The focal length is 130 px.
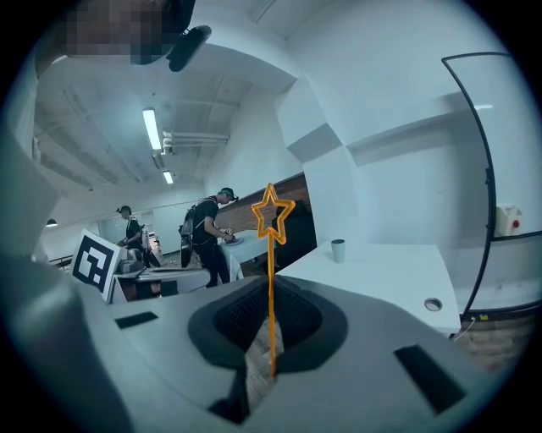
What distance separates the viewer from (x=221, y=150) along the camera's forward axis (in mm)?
2924

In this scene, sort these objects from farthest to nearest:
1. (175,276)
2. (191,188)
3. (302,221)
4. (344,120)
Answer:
(191,188) > (302,221) > (344,120) > (175,276)

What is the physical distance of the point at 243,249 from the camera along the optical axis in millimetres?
1415

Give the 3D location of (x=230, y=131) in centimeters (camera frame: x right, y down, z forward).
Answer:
(-83.2, -171.0, 235.3)

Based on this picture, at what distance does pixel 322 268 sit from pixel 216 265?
1.42 metres

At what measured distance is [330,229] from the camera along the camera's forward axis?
995 millimetres

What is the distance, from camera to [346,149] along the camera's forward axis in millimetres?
794

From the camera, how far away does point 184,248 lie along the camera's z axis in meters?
1.36

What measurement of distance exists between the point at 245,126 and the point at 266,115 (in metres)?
0.60

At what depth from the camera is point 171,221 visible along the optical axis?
14.380 feet

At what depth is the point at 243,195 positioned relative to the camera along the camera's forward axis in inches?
91.91

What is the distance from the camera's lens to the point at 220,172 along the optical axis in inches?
125.77

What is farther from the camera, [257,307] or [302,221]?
[302,221]

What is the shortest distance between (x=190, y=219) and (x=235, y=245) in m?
0.65

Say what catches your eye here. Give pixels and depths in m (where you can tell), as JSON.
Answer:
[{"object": "white bench", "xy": [398, 280]}, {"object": "orange star stick", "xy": [271, 246]}, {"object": "cup", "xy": [338, 251], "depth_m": 0.626}]

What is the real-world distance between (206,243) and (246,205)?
1316 mm

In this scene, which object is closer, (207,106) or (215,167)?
(207,106)

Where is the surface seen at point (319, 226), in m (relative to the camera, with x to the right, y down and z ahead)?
(0.439, 0.122, 1.085)
